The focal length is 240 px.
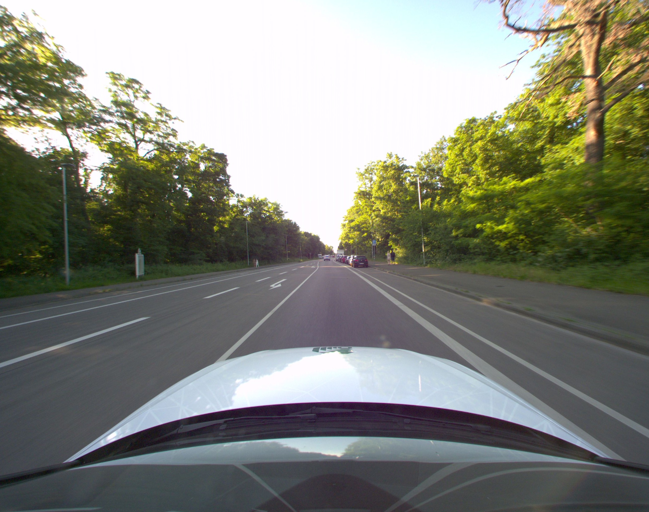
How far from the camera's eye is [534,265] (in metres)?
11.9

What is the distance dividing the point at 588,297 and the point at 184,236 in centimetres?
4192

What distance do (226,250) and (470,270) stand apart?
126 feet

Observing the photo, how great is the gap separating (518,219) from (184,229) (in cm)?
3876

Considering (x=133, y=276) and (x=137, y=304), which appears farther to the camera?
(x=133, y=276)

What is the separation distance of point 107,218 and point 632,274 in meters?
38.3

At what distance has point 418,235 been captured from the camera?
2368cm

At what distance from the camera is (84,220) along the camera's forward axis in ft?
83.8

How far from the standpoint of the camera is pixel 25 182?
488 inches

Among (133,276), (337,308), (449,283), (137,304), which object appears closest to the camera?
(337,308)

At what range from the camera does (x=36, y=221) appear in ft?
43.4

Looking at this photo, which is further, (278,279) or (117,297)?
(278,279)

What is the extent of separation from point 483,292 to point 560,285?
279 centimetres

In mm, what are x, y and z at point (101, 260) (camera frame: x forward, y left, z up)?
(24956, 23417, -589)

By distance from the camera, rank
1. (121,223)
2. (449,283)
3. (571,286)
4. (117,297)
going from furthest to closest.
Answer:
(121,223)
(117,297)
(449,283)
(571,286)

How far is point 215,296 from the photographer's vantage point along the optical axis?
9.73 metres

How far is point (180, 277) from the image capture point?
25.3 m

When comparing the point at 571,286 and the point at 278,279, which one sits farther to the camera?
the point at 278,279

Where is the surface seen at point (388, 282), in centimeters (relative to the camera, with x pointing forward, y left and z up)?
(1315, -322, -151)

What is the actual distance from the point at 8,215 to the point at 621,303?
23657 mm

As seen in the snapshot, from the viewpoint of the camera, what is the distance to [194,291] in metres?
12.2

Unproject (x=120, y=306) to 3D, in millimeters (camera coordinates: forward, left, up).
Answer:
(8742, 7512, -1860)

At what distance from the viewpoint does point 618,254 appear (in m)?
8.99
